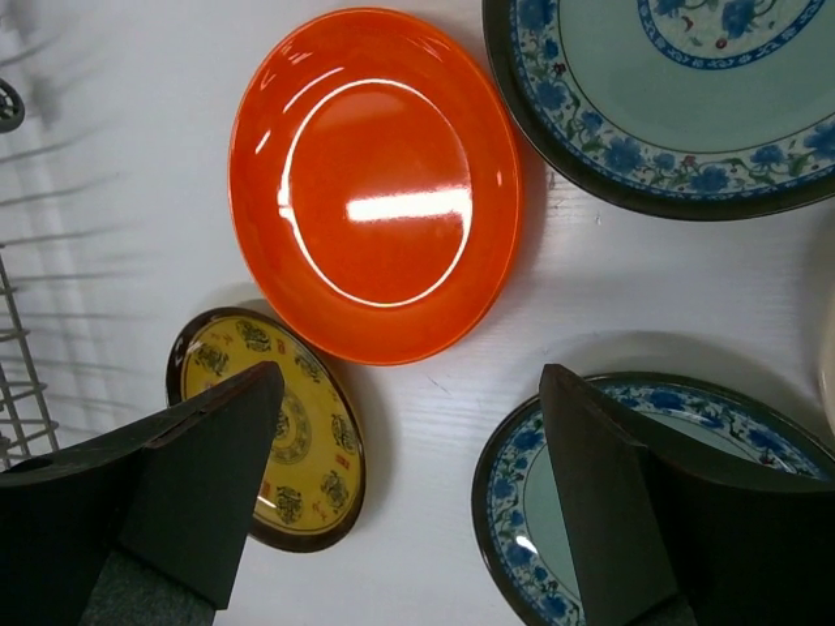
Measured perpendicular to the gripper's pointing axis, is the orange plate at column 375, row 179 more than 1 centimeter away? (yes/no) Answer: Yes.
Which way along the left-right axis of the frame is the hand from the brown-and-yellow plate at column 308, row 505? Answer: Right.
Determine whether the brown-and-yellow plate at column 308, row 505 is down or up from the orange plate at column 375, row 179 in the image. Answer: Down.
